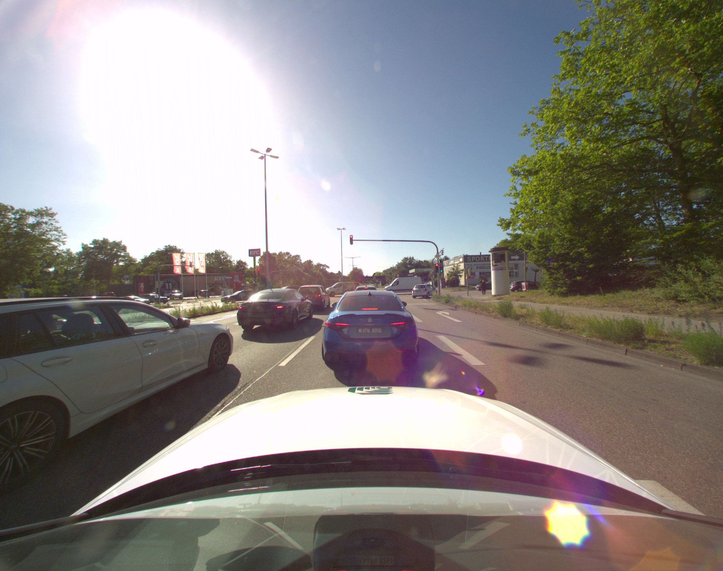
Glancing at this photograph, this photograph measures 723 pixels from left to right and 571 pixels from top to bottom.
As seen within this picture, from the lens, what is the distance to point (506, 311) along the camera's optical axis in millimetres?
10854

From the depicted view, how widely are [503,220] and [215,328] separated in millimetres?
26033

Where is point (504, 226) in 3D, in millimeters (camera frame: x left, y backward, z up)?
(-12759, -25091, 5235)

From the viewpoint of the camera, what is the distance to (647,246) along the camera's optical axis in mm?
11101

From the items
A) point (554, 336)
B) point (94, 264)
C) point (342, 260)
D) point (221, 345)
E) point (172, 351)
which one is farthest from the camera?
point (94, 264)

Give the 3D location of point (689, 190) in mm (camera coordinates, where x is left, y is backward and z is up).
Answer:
(-13154, -11025, 3763)

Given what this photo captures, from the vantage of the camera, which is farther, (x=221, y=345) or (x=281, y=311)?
(x=281, y=311)

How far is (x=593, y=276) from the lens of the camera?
13.8 meters

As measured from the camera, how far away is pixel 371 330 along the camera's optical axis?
4.71m

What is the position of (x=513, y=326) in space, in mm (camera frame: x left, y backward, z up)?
(-5317, -9764, -1504)

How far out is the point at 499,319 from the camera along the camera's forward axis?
37.2 feet

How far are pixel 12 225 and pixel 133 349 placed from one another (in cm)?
2819

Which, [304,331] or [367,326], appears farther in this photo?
[304,331]

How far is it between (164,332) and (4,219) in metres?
29.7

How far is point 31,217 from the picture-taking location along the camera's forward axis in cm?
2118

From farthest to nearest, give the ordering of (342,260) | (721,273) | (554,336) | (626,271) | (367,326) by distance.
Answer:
(342,260) → (626,271) → (721,273) → (554,336) → (367,326)

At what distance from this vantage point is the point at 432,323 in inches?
413

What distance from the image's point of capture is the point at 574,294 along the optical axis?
14589 millimetres

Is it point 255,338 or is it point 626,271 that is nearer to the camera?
point 255,338

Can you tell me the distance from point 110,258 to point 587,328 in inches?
4066

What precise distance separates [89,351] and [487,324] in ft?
34.4

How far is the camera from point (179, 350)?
3.86 meters

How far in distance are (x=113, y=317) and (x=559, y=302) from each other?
55.0 feet
